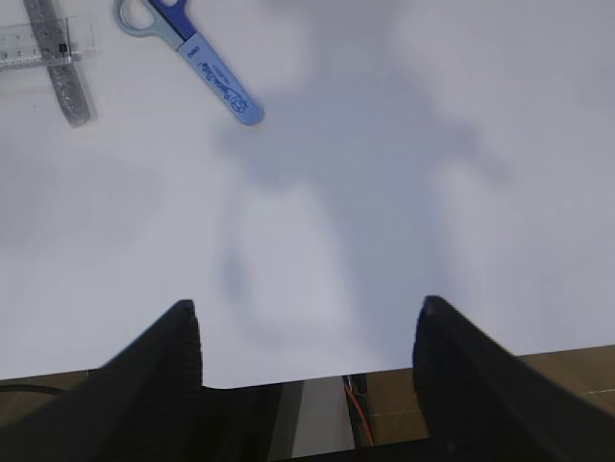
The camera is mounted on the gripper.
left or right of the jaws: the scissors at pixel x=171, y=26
Left.
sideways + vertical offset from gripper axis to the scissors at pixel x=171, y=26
Left 8.3 cm, then up 5.5 cm.
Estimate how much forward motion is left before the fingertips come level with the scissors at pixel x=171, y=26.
23.6 cm.
